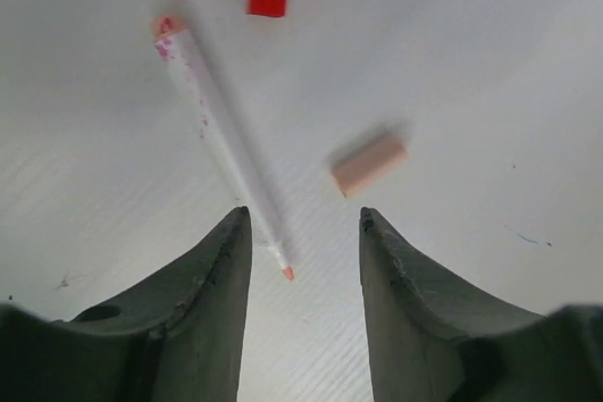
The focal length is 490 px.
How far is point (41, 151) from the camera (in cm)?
17.0
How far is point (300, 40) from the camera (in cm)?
18.3
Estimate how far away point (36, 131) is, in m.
0.168
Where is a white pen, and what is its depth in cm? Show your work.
Pixel: (218, 135)
Edges: (162, 17), (290, 280)
Apparent size = sqrt((290 - 162)^2 + (280 - 17)^2) = 292 px
True size: about 11.4 cm
Depth = focal length * true size / apparent size = 490 * 11.4 / 292 = 19.1 cm
